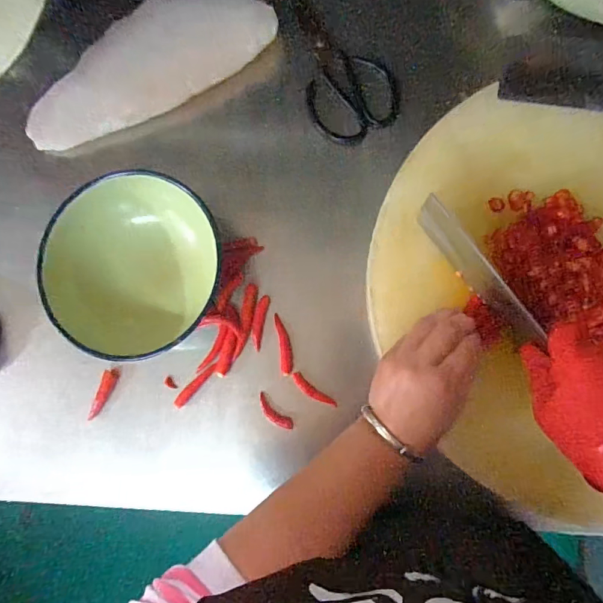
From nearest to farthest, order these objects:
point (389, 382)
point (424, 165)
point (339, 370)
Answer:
point (389, 382), point (424, 165), point (339, 370)

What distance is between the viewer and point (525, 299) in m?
0.364

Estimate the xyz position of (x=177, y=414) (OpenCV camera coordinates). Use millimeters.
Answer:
(-136, 124, 481)

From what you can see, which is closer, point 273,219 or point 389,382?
point 389,382

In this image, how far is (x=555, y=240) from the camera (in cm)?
36.0

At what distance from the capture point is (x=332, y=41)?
0.485 metres

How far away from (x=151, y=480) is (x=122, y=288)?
0.215 m

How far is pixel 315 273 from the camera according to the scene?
476 mm

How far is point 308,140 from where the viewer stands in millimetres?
488

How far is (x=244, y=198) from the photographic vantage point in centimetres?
48.4

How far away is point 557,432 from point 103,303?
40.1 centimetres

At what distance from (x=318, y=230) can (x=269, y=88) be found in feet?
0.566

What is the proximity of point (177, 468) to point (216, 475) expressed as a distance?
1.74 inches

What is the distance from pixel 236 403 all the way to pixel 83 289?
0.627ft

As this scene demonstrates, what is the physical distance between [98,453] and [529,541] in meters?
0.431

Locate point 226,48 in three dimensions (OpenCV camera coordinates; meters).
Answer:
(-0.083, -0.283, 0.483)

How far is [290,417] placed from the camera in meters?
0.464

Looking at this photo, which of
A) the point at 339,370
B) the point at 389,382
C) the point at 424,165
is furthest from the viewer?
the point at 339,370

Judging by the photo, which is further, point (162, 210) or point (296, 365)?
point (296, 365)

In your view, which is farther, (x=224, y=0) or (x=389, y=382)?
(x=224, y=0)

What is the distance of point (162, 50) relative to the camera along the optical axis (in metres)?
0.480

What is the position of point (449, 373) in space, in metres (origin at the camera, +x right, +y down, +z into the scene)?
(0.110, 0.053, 0.317)

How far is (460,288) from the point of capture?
0.378m
